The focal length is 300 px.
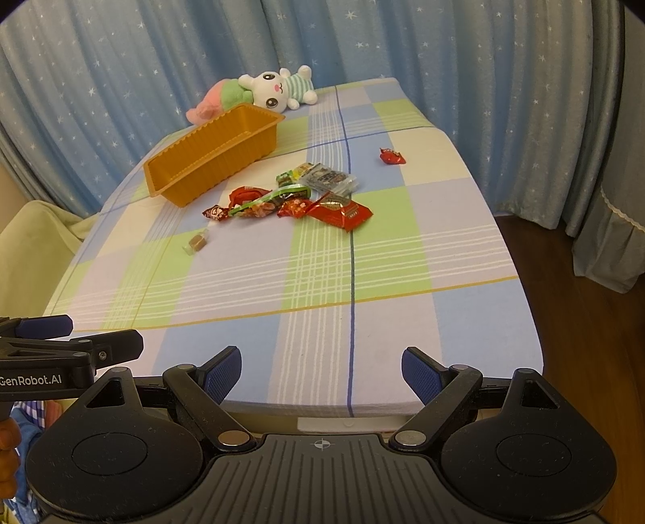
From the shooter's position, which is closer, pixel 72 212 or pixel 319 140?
pixel 319 140

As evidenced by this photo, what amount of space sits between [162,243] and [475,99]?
0.998 m

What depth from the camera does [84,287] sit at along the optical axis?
1.446 feet

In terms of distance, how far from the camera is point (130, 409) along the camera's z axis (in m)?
0.059

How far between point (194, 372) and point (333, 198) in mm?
290

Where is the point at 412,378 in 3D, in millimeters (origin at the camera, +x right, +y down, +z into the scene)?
(37, 41, 115)

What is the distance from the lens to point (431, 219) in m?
0.332

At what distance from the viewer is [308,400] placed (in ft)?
0.776

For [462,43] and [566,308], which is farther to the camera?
[566,308]

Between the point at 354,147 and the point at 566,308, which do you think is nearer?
the point at 354,147

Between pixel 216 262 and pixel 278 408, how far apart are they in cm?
21.6

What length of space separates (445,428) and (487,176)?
117.1 centimetres

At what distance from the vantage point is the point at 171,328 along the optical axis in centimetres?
32.5

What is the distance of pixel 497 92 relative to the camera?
2.396 ft

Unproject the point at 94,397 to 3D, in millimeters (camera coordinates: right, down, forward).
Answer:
(-64, 34, 63)

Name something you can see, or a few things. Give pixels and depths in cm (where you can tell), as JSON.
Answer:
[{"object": "plush rabbit", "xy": [278, 88], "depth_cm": 63.3}, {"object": "empty orange plastic tray", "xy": [213, 161], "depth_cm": 46.6}, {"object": "wooden floor", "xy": [584, 322]}]

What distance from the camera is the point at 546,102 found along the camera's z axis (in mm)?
766

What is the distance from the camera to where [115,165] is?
3.351 ft
